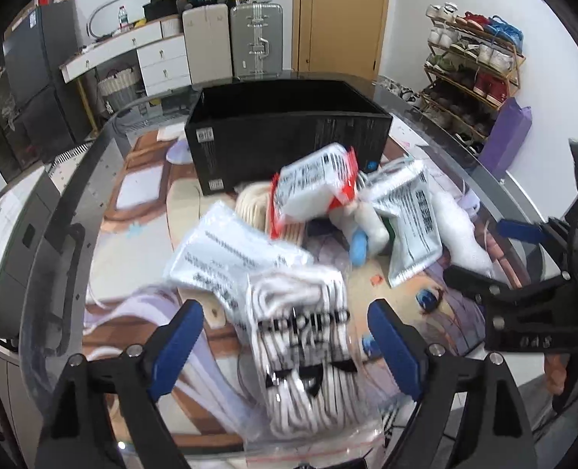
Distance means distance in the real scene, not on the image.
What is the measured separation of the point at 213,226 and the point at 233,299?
0.156 ft

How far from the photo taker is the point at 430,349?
65 mm

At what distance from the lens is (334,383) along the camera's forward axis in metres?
0.095

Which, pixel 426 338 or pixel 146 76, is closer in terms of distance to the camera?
pixel 426 338

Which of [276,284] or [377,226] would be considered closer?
[276,284]

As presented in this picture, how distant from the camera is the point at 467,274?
0.391 ft

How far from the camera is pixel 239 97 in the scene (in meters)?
0.227

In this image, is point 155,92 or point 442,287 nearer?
point 442,287

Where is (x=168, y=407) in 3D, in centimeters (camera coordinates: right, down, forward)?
(-7.4, 10.7, 10.0)

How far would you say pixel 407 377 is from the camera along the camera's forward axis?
6.2 centimetres

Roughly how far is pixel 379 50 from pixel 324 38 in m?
0.628

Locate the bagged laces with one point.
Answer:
[306,350]

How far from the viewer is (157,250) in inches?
6.72

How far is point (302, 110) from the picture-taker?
25.5cm

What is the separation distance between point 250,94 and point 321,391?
27.5 centimetres

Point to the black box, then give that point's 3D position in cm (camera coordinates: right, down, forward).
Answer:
[287, 137], at (-0.1, -7.7, 17.4)

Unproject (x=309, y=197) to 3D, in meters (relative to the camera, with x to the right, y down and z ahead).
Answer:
(0.012, -0.021, 0.134)

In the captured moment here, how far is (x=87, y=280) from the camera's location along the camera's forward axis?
147mm

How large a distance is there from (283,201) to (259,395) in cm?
11.8
